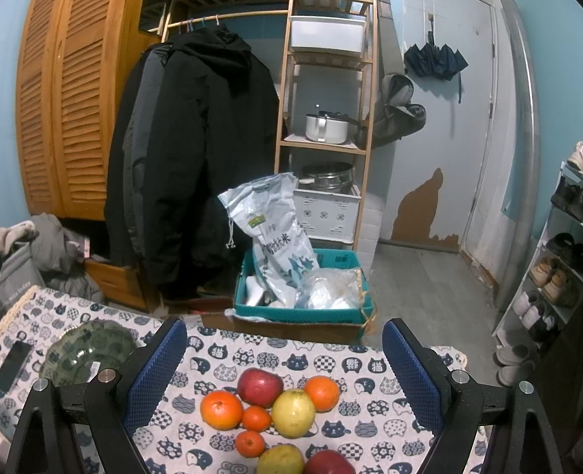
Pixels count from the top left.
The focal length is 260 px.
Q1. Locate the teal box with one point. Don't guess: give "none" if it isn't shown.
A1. (301, 312)

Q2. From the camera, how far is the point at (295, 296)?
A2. 69.0 cm

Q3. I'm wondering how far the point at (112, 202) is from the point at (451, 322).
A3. 151.2 cm

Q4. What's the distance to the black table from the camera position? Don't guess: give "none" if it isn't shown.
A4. none

